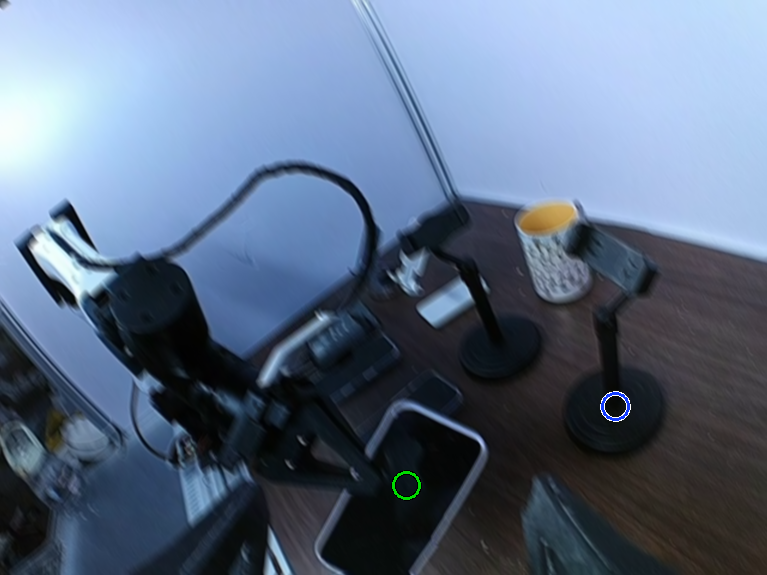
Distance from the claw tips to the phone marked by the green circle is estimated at 19.5cm.
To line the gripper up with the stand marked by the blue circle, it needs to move 22.9cm right.
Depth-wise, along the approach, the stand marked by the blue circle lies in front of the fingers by 21.8cm.
